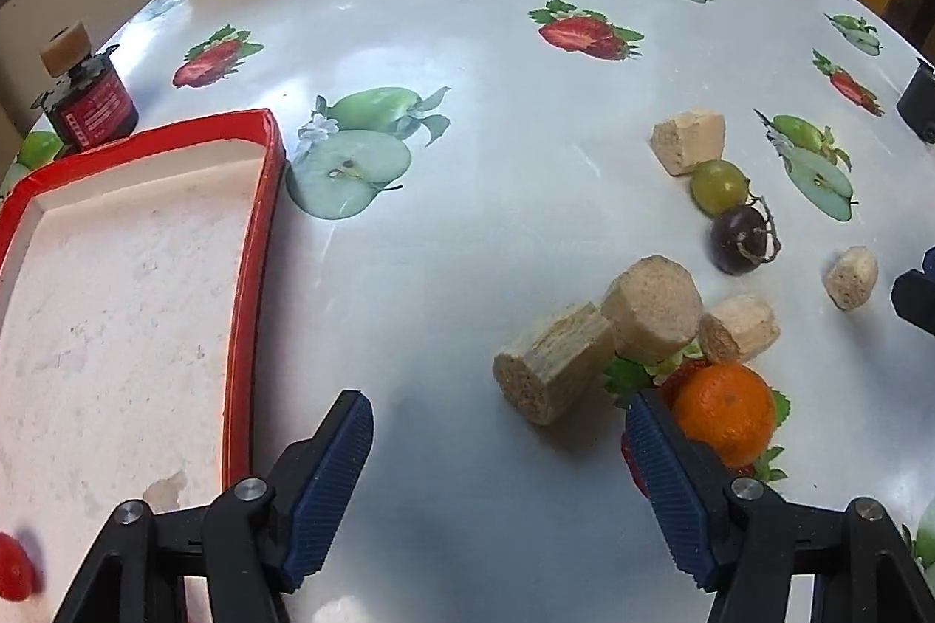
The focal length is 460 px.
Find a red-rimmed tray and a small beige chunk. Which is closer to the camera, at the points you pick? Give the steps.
Red-rimmed tray: at (231, 173), depth: about 19.4 cm
Small beige chunk: at (547, 366), depth: about 13.0 cm
Compare the depths: 13.0 < 19.4
Closer to the camera: small beige chunk
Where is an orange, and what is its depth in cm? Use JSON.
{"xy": [724, 409], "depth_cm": 12.2}
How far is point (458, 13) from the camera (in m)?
0.283
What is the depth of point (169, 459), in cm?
12.5
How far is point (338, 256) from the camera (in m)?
0.176
